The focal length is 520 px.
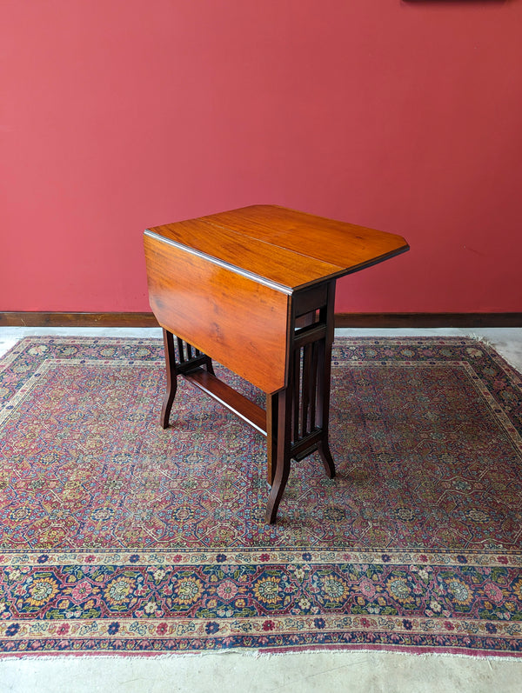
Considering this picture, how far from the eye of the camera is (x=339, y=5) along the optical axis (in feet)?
8.05

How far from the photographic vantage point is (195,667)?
4.47ft

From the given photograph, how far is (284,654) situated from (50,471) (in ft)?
3.73

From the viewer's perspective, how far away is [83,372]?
8.76 feet

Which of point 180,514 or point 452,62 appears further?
point 452,62

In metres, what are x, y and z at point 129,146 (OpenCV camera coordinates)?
(-0.70, -1.06, 2.74)

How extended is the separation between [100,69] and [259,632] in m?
2.59

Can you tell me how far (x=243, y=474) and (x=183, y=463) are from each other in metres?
0.25

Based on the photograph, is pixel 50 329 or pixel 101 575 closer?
pixel 101 575

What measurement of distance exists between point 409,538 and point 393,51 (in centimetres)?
224

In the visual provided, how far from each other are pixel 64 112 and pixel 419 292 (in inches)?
85.5

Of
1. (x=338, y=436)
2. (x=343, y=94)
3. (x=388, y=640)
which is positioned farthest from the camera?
(x=343, y=94)

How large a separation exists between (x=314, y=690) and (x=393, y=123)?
2498mm

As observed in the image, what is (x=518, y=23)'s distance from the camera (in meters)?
2.47

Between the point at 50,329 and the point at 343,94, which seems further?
the point at 50,329

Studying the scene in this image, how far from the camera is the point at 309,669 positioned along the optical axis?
1354 millimetres

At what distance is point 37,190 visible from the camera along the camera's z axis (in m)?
2.85

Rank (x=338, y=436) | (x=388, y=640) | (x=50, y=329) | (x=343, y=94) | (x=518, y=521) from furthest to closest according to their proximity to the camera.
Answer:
(x=50, y=329) → (x=343, y=94) → (x=338, y=436) → (x=518, y=521) → (x=388, y=640)

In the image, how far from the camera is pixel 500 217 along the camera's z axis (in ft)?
9.39

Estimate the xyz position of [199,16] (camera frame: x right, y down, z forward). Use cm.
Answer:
(-30, -159, 249)

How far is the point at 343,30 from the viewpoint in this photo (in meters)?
2.50

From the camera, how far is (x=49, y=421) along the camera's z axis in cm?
230

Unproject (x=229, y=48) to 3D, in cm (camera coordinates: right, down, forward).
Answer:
(-16, -147, 254)
